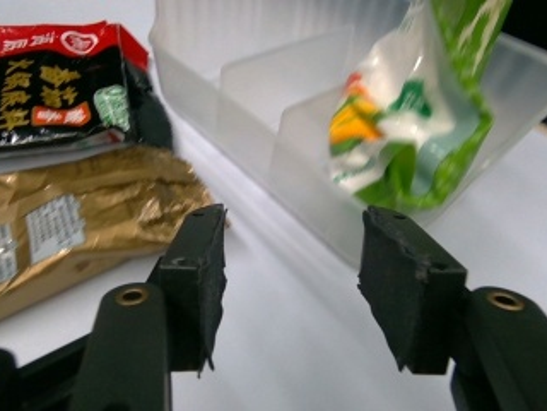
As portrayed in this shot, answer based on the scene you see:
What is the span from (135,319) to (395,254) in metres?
0.055

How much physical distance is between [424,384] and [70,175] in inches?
7.89

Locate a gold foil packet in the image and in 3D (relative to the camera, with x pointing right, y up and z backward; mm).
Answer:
(24,238), at (-114, -15, -164)

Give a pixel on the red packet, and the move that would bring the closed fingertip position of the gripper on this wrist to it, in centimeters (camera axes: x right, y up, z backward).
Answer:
(16, 84), offset (-17.0, 8.4, -11.8)

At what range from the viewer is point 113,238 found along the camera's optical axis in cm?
16.9

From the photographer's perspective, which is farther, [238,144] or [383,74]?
[238,144]

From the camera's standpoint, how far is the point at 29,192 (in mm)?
178

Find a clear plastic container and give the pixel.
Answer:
[238,95]

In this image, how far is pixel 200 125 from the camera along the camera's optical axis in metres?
0.258

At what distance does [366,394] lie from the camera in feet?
0.551

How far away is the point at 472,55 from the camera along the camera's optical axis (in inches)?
6.28

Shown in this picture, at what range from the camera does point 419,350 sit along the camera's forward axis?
0.076 m

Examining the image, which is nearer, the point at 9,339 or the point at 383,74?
the point at 9,339

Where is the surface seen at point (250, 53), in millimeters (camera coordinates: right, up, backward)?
(-21, 137, -336)

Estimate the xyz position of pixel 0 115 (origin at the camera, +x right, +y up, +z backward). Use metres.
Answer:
(-0.163, 0.054, -0.213)

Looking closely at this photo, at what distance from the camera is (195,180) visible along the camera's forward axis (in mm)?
211

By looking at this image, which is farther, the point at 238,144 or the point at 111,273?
the point at 238,144

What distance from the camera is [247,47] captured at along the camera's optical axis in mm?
329

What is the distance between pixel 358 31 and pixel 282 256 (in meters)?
0.190

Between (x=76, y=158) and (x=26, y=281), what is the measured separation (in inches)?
3.77
